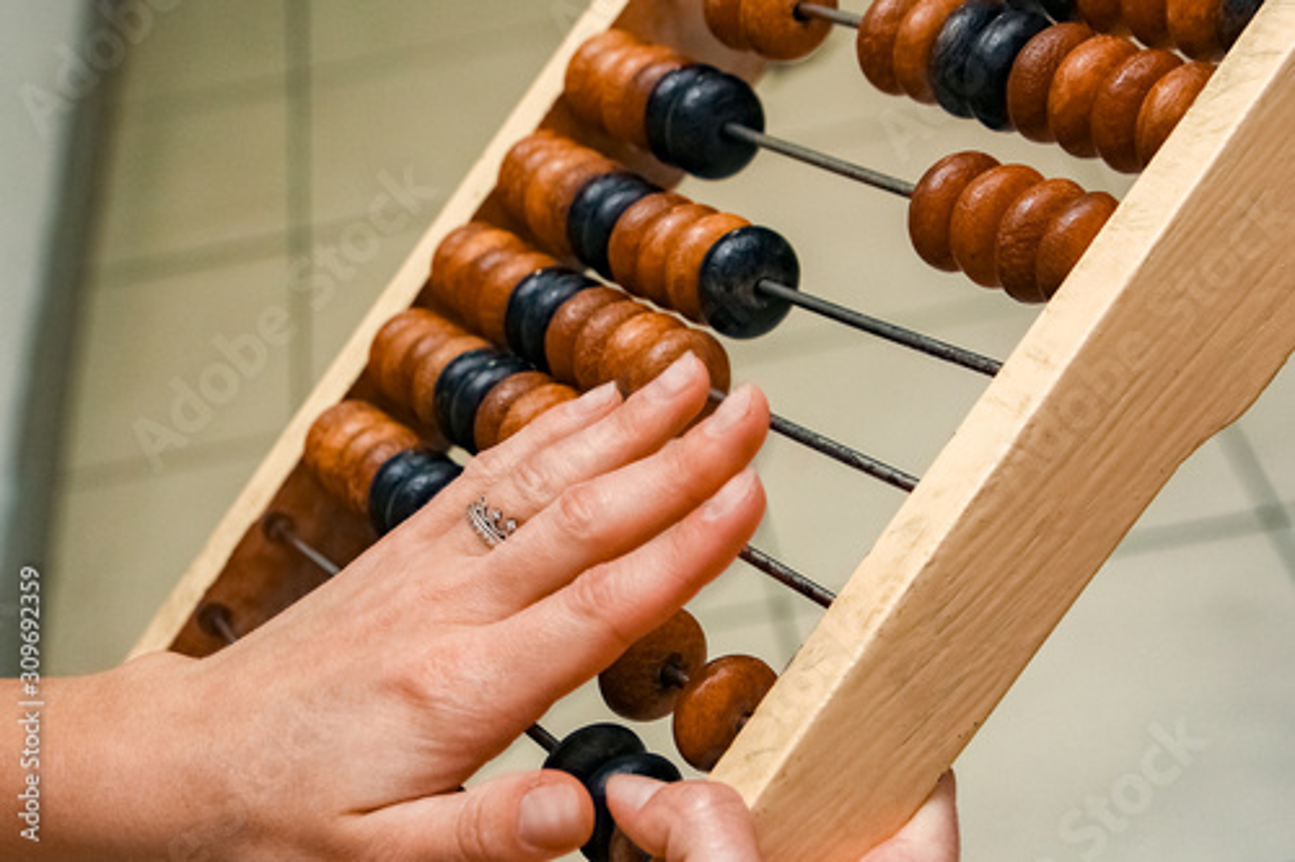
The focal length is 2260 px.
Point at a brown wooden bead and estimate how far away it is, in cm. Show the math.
Location: (1029, 236)
Endpoints: (1008, 293), (1052, 179)
Span in the image = √((1052 − 1008)² + (293 − 179)²) = 122 px
True span ≈ 2.7 cm
Depth = focal length × true span / span in the image = 2260 × 2.7 / 122 = 50.0 cm
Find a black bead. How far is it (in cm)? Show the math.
Location: (998, 63)
Endpoints: (977, 117), (1019, 11)
Span in the image = √((1019 − 977)² + (117 − 11)²) = 114 px
True span ≈ 2.6 cm
Depth = focal length × true span / span in the image = 2260 × 2.6 / 114 = 51.5 cm
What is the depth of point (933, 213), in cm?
52.3
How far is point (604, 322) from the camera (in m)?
0.548
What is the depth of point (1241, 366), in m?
0.439
